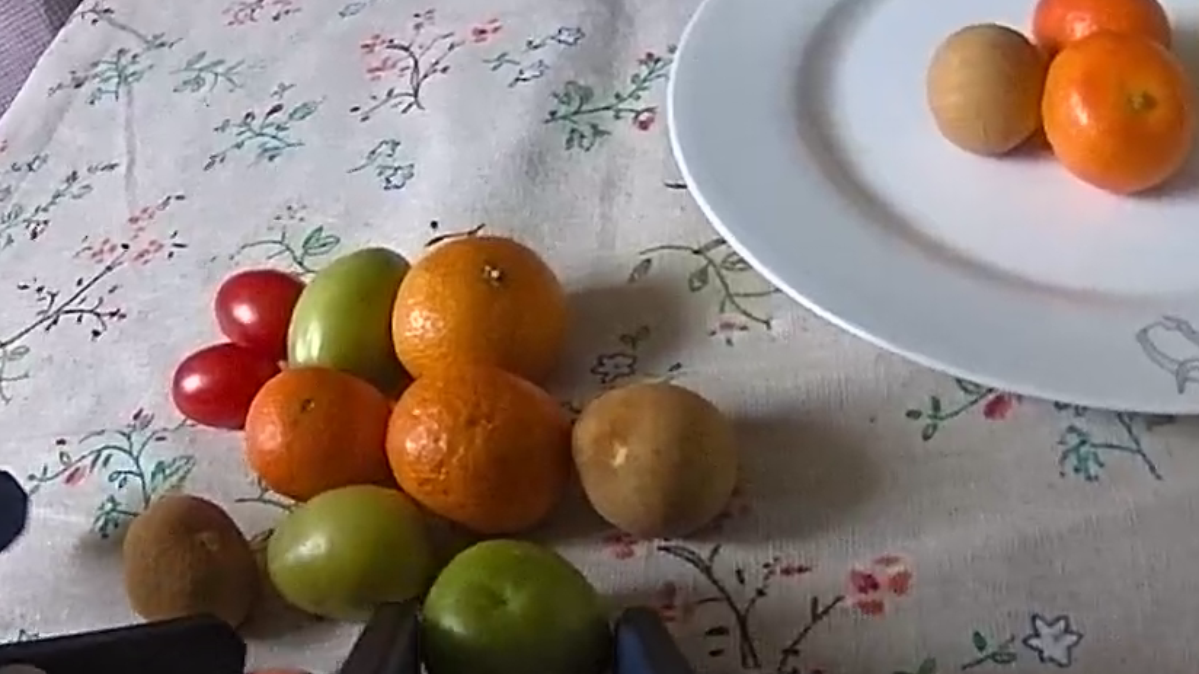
1. Which half of the frame is the better place to drop a tool that must not touch the green round fruit at pixel (349, 550), left or right?
Right
2. Which way does the green round fruit at pixel (349, 550) travel if it's shoved outward, away from the photo's middle, right or left?
Left
